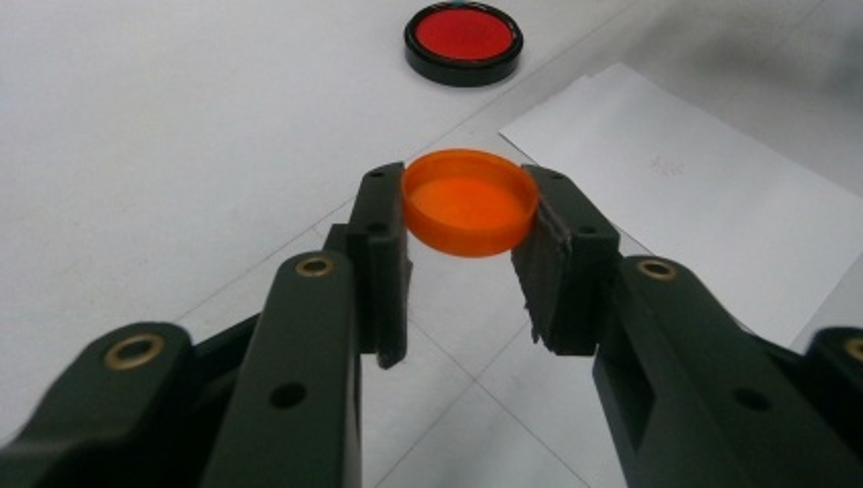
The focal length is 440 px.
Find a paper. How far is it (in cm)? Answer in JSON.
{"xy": [729, 210], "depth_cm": 20.3}
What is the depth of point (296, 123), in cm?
22.5
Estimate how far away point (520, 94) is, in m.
0.246
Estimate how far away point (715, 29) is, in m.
0.293
